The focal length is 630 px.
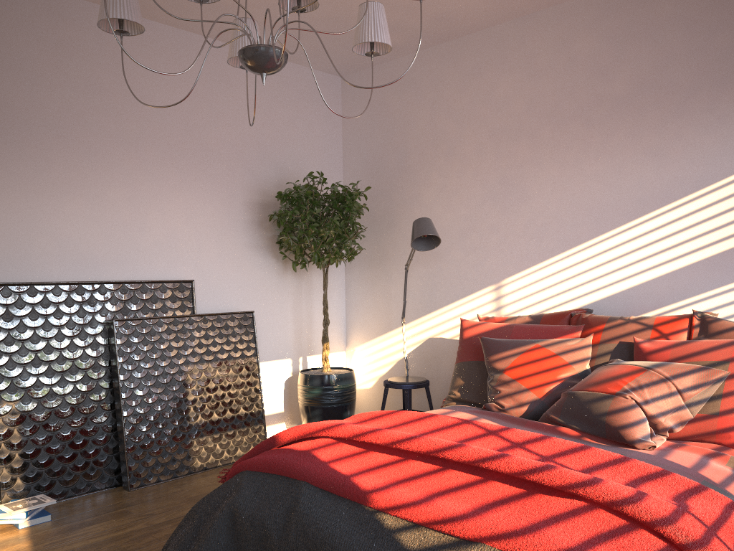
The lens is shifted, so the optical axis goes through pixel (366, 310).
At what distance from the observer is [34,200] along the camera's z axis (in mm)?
3605

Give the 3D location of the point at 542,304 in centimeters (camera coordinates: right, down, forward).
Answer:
(114, -4, 413)

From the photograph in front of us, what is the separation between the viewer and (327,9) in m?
3.97

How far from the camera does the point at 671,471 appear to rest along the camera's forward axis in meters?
2.31

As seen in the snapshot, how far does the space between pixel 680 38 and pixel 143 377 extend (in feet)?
12.0

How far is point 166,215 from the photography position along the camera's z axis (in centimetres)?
419

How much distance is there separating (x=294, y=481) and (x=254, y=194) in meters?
2.78

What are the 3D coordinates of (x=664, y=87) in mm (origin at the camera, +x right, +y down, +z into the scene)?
(1658, -1245, 3543)

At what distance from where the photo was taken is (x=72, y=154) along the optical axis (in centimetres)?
375

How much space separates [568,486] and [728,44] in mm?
2706

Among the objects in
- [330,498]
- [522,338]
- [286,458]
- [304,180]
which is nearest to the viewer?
[330,498]

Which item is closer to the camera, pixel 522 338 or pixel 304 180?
pixel 522 338

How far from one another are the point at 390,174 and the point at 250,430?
2.22 metres

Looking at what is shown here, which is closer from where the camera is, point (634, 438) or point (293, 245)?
point (634, 438)

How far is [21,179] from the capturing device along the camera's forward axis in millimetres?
3556

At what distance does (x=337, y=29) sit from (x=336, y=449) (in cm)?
302

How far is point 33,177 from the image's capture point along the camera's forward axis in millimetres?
3597

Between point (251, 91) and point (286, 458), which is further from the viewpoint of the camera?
point (251, 91)

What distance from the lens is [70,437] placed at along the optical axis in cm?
365

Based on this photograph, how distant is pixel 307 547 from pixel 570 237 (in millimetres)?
2631

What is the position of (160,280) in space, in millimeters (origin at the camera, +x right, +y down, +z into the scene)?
(-1323, -194, 4075)

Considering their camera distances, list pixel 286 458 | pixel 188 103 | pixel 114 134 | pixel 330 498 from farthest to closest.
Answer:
pixel 188 103
pixel 114 134
pixel 286 458
pixel 330 498

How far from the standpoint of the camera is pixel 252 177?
184 inches
